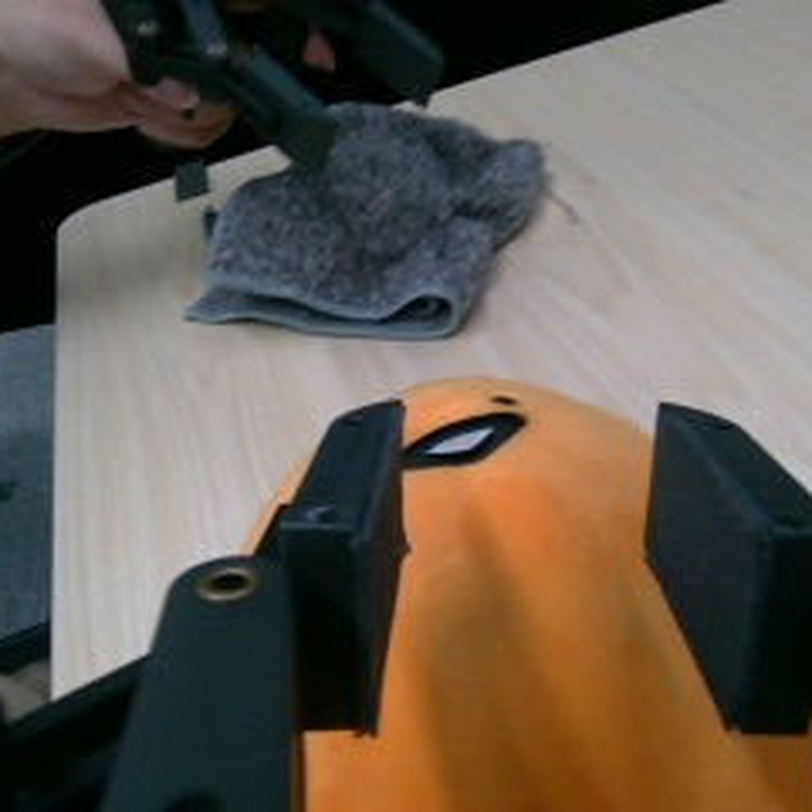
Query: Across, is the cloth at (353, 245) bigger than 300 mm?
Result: nope
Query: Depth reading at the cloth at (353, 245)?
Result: 333 mm
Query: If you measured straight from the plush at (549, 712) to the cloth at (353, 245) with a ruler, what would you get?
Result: 261 mm
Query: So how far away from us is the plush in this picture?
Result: 109 mm
